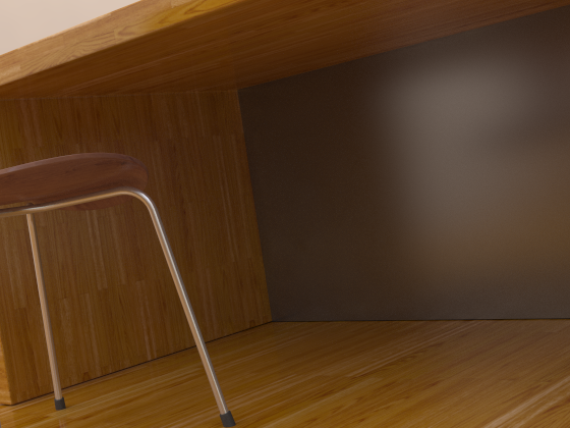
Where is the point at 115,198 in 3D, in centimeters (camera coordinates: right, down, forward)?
(-25, -2, 134)

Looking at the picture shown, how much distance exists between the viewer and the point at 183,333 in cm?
194

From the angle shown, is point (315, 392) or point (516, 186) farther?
point (516, 186)

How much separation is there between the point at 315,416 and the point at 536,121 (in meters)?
0.74

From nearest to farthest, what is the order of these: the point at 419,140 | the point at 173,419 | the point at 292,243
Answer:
1. the point at 173,419
2. the point at 419,140
3. the point at 292,243

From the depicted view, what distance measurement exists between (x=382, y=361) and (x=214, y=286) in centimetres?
58

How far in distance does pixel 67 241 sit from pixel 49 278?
0.08 meters

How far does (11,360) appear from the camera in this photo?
1.61m

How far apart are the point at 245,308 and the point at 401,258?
1.33 feet

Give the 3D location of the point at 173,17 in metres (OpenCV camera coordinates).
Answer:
(-0.15, -0.26, 1.22)

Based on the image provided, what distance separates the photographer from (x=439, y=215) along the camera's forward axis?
1829mm

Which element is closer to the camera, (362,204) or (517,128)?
(517,128)

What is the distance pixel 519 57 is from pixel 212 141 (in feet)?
2.34

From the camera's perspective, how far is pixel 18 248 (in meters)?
1.65

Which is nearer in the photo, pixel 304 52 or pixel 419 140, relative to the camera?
pixel 304 52

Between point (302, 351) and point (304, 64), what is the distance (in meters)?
0.58

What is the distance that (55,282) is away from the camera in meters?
1.70

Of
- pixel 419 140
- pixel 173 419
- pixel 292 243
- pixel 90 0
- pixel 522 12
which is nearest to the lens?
pixel 173 419

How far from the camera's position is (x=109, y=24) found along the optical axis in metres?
1.30

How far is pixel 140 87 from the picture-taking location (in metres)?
1.81

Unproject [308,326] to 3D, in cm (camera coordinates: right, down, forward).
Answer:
(5, 25, 202)

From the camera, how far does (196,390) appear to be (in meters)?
1.52

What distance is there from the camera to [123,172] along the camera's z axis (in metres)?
1.23
